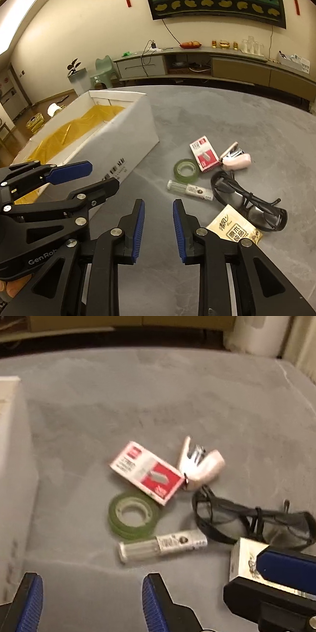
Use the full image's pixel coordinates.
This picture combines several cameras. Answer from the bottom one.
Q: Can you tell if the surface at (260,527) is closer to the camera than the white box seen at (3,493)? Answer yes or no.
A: no
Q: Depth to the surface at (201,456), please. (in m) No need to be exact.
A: 0.32 m
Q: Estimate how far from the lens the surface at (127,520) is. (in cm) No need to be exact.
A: 27 cm
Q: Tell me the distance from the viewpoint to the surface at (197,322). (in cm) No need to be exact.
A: 153 cm
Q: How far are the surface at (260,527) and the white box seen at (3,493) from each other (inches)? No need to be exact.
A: 9 in
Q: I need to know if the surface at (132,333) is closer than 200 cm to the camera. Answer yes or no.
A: yes
